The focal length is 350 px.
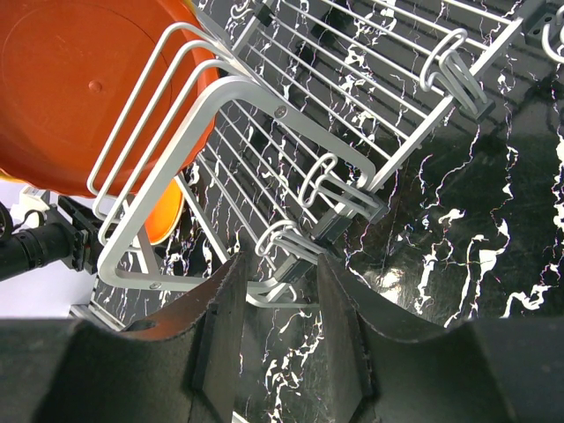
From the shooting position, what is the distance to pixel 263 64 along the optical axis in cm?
51.9

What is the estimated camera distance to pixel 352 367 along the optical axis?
0.245 feet

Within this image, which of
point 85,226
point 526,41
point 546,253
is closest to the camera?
point 546,253

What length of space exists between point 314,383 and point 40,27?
0.386 m

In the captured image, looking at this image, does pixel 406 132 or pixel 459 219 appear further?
pixel 406 132

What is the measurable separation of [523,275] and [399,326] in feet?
0.880

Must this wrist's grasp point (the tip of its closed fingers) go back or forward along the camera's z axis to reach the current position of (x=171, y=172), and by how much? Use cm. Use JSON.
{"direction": "forward", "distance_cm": 3.6}

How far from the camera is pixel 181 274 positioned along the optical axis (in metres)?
0.546

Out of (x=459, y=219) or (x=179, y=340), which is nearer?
(x=179, y=340)

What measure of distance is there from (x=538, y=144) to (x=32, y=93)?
0.390 metres

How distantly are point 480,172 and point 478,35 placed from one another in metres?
0.139

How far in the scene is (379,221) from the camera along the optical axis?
1.185 feet

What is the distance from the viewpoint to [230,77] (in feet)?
0.552

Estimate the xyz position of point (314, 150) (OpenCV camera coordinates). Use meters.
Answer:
(0.036, -0.081, 0.431)

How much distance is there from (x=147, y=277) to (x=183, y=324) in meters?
0.177

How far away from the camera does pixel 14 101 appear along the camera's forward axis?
23.1cm

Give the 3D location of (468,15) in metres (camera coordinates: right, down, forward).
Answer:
(0.184, -0.201, 0.343)

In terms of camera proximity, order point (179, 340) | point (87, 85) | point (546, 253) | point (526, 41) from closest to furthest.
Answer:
1. point (179, 340)
2. point (87, 85)
3. point (546, 253)
4. point (526, 41)

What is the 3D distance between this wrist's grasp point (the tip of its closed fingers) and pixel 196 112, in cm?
8.3

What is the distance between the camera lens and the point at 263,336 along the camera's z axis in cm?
42.6

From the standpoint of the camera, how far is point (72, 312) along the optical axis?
763 mm

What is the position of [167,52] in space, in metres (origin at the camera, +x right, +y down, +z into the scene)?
(-0.082, -0.114, 0.239)

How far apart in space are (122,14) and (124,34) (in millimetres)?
12

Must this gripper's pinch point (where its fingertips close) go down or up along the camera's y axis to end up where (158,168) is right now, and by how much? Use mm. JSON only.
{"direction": "up", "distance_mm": 44}

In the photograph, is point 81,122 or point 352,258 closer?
point 81,122

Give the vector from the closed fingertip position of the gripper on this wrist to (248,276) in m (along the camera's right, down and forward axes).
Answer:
(-0.047, 0.062, 0.311)

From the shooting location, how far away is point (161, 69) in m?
0.245
